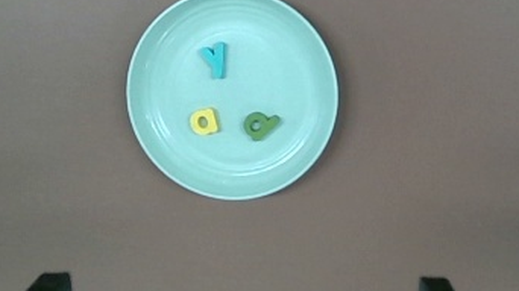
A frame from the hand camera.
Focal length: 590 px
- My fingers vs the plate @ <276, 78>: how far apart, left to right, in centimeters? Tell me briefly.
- 0.3 centimetres right.
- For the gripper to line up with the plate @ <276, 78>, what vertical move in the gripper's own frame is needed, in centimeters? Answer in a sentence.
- Offset is 1.2 centimetres up.
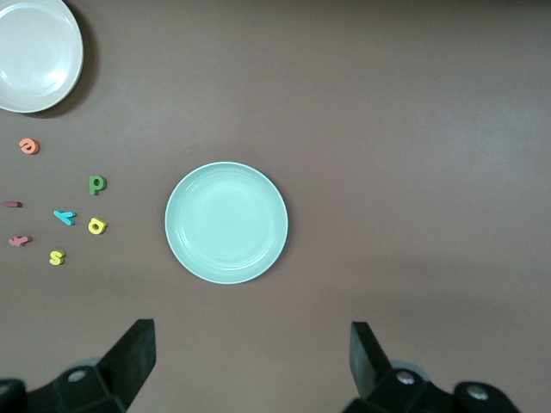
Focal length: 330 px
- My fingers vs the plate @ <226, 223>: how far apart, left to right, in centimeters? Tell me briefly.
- 7.0 centimetres left.
